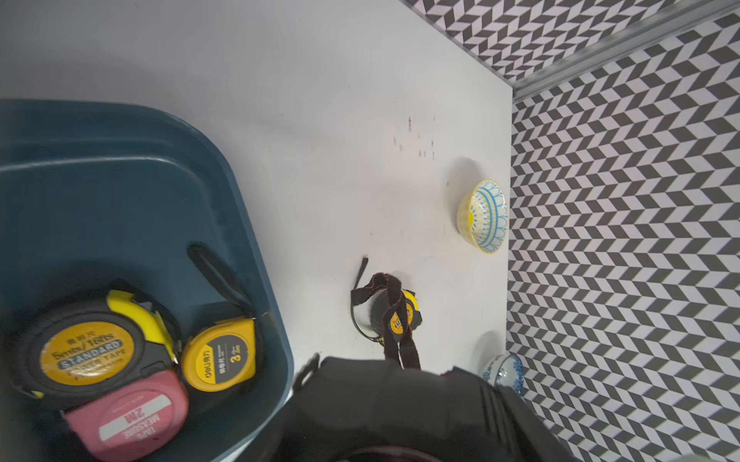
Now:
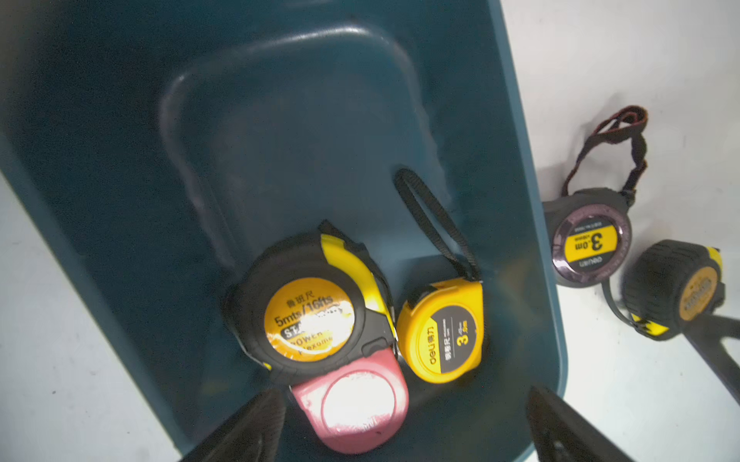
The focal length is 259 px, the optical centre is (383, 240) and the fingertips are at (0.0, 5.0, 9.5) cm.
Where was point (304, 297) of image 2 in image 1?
[85, 336]
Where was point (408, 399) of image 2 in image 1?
[188, 407]
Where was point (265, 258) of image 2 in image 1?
[48, 311]
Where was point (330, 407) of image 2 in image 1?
[106, 424]
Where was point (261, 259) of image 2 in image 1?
[44, 311]
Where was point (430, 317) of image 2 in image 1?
[206, 344]
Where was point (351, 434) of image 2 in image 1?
[127, 444]
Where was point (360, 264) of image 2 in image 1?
[143, 310]
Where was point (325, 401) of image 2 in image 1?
[101, 419]
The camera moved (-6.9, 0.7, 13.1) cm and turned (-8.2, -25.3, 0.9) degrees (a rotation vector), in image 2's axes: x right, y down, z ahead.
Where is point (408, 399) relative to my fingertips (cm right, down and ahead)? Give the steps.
In image 1: (188, 407)
Lens distortion: small
Corrected for the turn = (188, 407) rotated by (8.2, 25.3, -0.9) degrees = (338, 336)
Parallax in x = 338 − 408 = -70 px
Pixels from centre = 338 − 383 = -45 px
Depth = (focal length × move right − pixels from centre × move ahead) ÷ parallax = (259 × (-6.9) − (-45) × 13.1) ÷ (-70) = (-1787.1 − (-589.5)) ÷ (-70) = -1197.6 ÷ (-70) = 17.1 cm
Right of the camera ≈ 1.6 cm
Down from the camera ≈ 9.8 cm
Offset = (right, down, depth) − fingertips = (1.6, 9.8, 17.1) − (0.0, 5.0, 9.5) = (1.6, 4.8, 7.6) cm
Would closing now pinch that exact spot? no
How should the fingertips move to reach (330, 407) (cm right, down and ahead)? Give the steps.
In image 1: (106, 424)
Lens distortion: small
Corrected for the turn = (106, 424) rotated by (8.2, 25.3, -0.9) degrees = (292, 338)
Parallax in y = 338 − 407 = -69 px
Pixels from centre = 338 − 240 = 98 px
Depth = (focal length × move down − pixels from centre × move ahead) ÷ parallax = (259 × 0.7 − 98 × 13.1) ÷ (-69) = (181.3 − 1283.8) ÷ (-69) = -1102.5 ÷ (-69) = 16.0 cm
Right of the camera ≈ -3.3 cm
Down from the camera ≈ 9.7 cm
Offset = (right, down, depth) − fingertips = (-3.3, 9.7, 16.0) − (0.0, 5.0, 9.5) = (-3.3, 4.7, 6.5) cm
Would closing now pinch that exact spot? no
